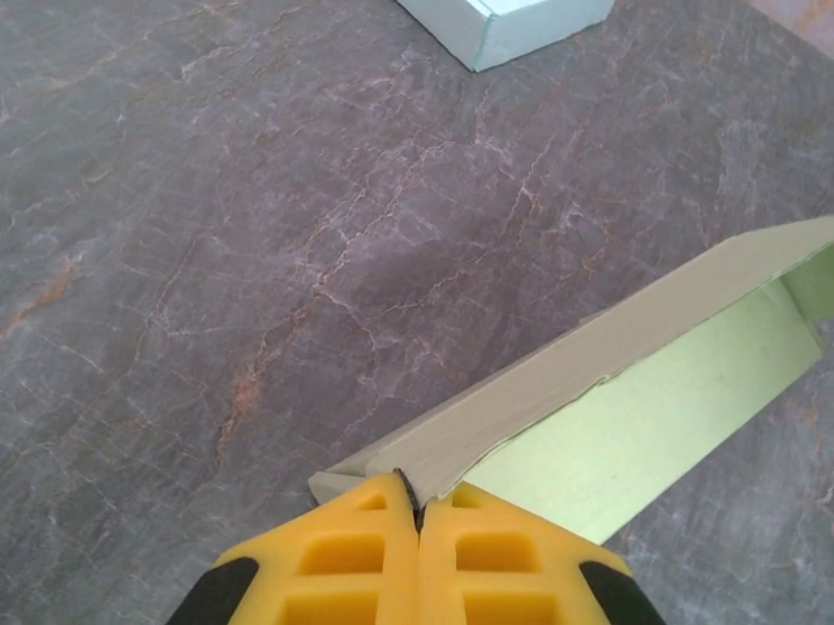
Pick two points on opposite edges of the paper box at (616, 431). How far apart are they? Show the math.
Actual span ~ 4.8 cm
Edge pixels: (563, 338), (654, 497)
Apparent span = sqrt((654 - 563)**2 + (497 - 338)**2) = 183 px
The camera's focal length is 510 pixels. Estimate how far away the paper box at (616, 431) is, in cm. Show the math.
Distance from the camera = focal length * actual span / apparent span = 510 * 4.8 / 183 = 13.4 cm
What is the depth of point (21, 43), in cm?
29.3
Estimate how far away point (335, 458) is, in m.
0.216
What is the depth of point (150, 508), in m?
0.196
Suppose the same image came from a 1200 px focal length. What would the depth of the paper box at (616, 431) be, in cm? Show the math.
Distance from the camera = focal length * actual span / apparent span = 1200 * 4.8 / 183 = 31.5 cm
